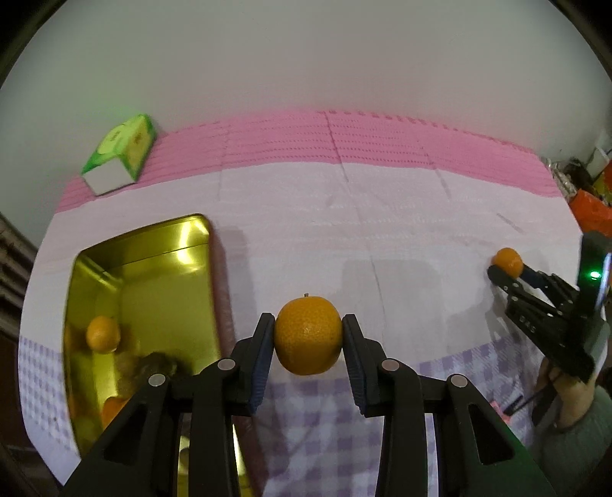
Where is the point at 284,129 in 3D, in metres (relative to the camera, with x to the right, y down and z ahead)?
(-0.033, -0.191, 0.311)

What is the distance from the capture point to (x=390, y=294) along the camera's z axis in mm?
200

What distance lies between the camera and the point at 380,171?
273mm

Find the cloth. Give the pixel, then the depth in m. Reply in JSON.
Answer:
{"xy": [383, 145], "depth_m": 0.303}

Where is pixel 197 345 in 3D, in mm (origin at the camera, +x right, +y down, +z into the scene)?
(-92, 73, 174)

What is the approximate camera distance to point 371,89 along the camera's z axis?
302 millimetres

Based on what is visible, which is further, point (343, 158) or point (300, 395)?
point (343, 158)

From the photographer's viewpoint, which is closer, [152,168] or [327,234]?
[327,234]

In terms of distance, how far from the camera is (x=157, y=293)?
19.3cm

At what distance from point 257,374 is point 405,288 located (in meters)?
0.168

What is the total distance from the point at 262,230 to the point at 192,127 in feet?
0.892

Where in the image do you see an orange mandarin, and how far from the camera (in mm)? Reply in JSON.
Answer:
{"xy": [308, 335], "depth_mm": 95}

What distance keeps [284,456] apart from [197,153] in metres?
0.374

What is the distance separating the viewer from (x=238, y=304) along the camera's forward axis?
0.194m

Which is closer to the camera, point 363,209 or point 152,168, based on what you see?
point 363,209

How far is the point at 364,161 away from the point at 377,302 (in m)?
0.186

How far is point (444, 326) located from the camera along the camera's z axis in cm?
18.4

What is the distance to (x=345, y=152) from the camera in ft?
0.943

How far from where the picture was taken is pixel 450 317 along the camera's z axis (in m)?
0.188

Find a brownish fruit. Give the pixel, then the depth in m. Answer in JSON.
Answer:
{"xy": [155, 367], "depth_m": 0.137}

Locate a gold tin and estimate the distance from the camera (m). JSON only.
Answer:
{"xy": [168, 268], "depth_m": 0.205}
